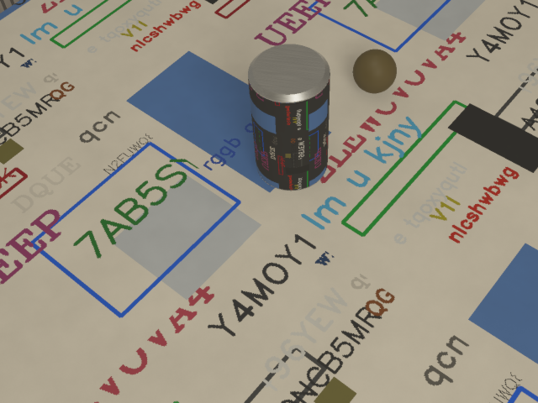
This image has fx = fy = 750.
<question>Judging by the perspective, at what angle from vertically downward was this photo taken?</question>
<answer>36 degrees</answer>
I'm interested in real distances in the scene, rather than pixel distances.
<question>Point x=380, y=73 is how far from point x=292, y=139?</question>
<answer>148 mm</answer>
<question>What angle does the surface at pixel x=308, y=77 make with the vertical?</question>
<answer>90 degrees</answer>
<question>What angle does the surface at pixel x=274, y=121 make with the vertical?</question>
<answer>0 degrees</answer>
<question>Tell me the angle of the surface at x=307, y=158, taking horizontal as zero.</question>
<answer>90 degrees</answer>
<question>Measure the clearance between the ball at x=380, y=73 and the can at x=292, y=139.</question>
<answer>74 mm</answer>
